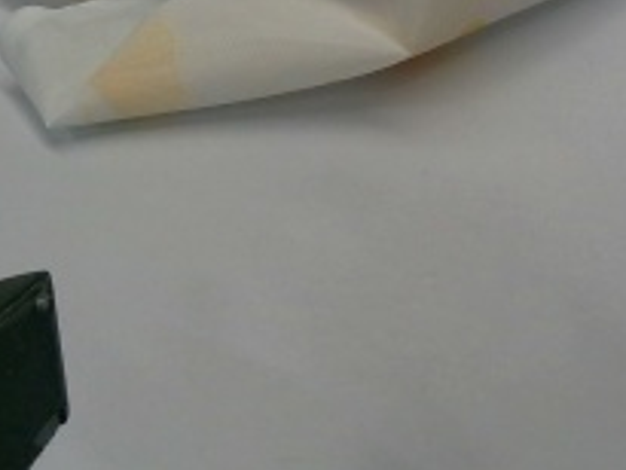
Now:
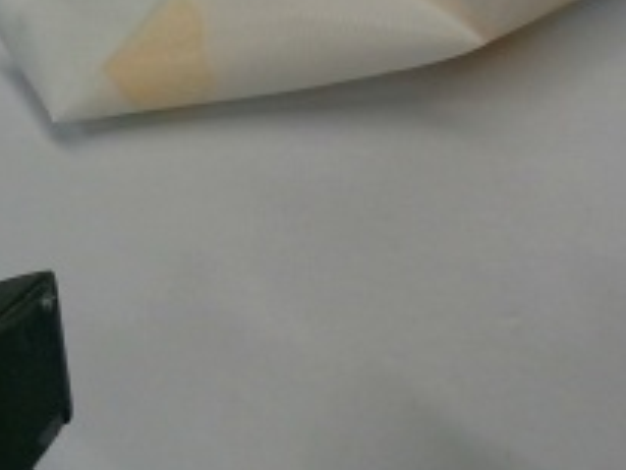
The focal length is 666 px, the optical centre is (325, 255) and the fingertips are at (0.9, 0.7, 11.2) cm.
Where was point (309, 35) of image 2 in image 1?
[265, 51]
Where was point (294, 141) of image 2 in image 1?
[255, 144]
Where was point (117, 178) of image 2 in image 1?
[102, 175]
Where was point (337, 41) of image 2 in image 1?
[288, 56]
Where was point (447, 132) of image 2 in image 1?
[390, 137]
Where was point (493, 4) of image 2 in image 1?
[416, 23]
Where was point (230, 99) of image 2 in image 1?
[199, 107]
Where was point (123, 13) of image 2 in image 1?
[108, 37]
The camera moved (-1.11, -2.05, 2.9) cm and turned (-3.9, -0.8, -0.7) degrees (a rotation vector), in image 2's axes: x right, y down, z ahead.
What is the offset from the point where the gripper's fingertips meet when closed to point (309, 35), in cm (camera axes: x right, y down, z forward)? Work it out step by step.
Same point in image 1: (265, 51)
Lens distortion: small
Corrected for the turn = (265, 51) rotated by (3.9, 0.8, 0.7) degrees = (276, 0)
Parallax in y = 0 − 35 = -35 px
Pixels from centre = 0 − 255 = -255 px
Depth = (focal length × move down − pixels from centre × move ahead) ÷ parallax = (666 × (-2.05) − (-255) × 2.9) ÷ (-35) = (-1365.3 − (-739.5)) ÷ (-35) = -625.8 ÷ (-35) = 17.9 cm
Right of the camera = (x − centre x) × depth ÷ focal length = (309 − 325) × 17.9 ÷ 666 = -0.4 cm
Down from the camera = (y − centre y) × depth ÷ focal length = (35 − 255) × 17.9 ÷ 666 = -5.9 cm
Offset = (right, down, depth) − fingertips = (-0.4, -5.9, 17.9) − (0.9, 0.7, 11.2) = (-1.3, -6.6, 6.7) cm
Between the fingers? no
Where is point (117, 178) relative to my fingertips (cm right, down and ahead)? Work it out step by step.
Same point in image 1: (102, 175)
Lens distortion: small
Corrected for the turn = (102, 175) rotated by (3.9, 0.8, 0.7) degrees = (111, 126)
Parallax in y = 126 − 178 = -52 px
Pixels from centre = 126 − 255 = -129 px
Depth = (focal length × move down − pixels from centre × move ahead) ÷ parallax = (666 × (-2.05) − (-129) × 2.9) ÷ (-52) = (-1365.3 − (-374.1)) ÷ (-52) = -991.2 ÷ (-52) = 19.1 cm
Right of the camera = (x − centre x) × depth ÷ focal length = (117 − 325) × 19.1 ÷ 666 = -6.0 cm
Down from the camera = (y − centre y) × depth ÷ focal length = (178 − 255) × 19.1 ÷ 666 = -2.2 cm
Offset = (right, down, depth) − fingertips = (-6.0, -2.2, 19.1) − (0.9, 0.7, 11.2) = (-6.9, -2.9, 7.9) cm
Between the fingers? no
